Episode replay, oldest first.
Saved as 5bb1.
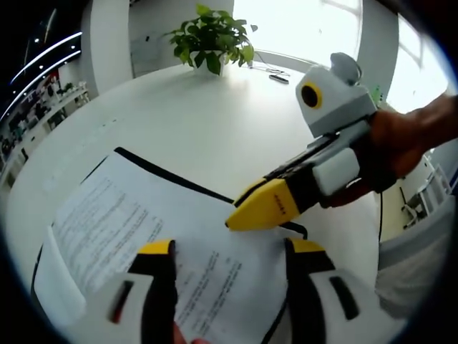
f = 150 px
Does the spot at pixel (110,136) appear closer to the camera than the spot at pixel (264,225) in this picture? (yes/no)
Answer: no
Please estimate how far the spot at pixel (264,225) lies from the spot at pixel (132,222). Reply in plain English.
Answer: Somewhere around 13.0 cm.
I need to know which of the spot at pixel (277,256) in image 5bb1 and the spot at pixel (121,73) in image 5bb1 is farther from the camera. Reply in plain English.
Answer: The spot at pixel (121,73) in image 5bb1 lies farther out.
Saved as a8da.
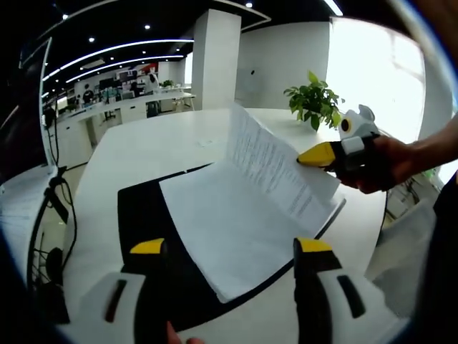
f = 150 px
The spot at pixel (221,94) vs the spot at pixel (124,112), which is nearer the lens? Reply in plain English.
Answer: The spot at pixel (124,112) is closer.
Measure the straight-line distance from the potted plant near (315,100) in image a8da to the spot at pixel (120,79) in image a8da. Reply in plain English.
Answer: It comes to 507.6 cm.
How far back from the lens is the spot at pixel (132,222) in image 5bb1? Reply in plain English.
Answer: It's roughly 12.6 cm from the lens.
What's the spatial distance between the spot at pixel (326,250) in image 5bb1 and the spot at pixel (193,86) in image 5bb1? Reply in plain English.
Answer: They're about 56.0 cm apart.
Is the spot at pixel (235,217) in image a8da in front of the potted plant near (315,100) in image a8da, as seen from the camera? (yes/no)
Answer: yes
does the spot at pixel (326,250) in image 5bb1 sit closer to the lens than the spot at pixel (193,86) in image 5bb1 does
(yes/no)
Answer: yes
